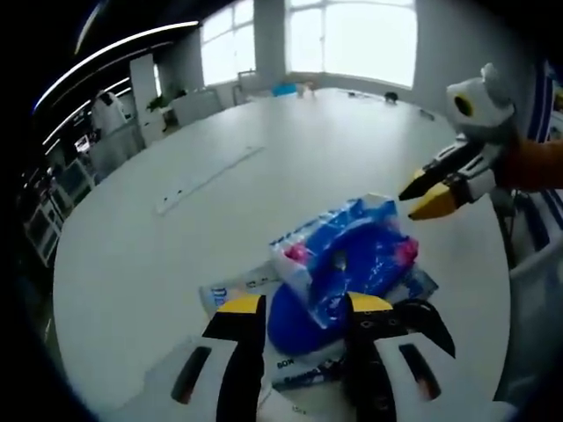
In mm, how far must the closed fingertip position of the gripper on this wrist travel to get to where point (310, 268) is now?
20

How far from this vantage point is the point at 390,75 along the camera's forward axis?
1504 millimetres

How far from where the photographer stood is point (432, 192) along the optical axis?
0.469 feet

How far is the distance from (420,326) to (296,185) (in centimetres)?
26.4

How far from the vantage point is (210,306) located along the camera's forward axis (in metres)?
0.14

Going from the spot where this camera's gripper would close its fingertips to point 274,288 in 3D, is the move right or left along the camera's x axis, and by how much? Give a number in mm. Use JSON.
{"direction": "left", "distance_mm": 22}

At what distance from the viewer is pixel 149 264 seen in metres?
0.19

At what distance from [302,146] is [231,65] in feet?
11.57

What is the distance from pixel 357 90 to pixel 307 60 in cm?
83.3

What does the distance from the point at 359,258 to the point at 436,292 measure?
11.2 centimetres

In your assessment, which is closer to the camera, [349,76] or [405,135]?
[405,135]

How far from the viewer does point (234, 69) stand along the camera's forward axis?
245.0 cm

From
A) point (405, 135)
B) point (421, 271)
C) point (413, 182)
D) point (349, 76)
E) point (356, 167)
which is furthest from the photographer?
point (349, 76)

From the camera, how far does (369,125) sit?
0.56m

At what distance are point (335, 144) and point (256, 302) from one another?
1.359ft

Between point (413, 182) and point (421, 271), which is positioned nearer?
point (421, 271)

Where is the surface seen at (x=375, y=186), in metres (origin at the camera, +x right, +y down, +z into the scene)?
(0.130, -0.053, 0.301)

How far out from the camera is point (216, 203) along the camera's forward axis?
0.910 ft

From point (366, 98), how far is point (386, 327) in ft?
4.77

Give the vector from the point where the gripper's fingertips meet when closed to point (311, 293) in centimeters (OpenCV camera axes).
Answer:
(1.2, 1.1, 1.9)

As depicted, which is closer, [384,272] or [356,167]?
[384,272]

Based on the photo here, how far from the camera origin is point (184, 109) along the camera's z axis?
40.16 inches

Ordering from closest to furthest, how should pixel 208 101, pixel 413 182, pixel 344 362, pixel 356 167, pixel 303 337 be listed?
pixel 344 362 < pixel 303 337 < pixel 413 182 < pixel 356 167 < pixel 208 101

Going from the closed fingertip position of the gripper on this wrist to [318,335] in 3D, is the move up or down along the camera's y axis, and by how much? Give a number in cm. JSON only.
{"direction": "down", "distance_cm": 4.7}

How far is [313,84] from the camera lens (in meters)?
1.12

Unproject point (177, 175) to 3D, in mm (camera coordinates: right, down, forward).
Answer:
(-281, -97, 355)

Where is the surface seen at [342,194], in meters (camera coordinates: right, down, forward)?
(0.067, -0.035, 0.286)
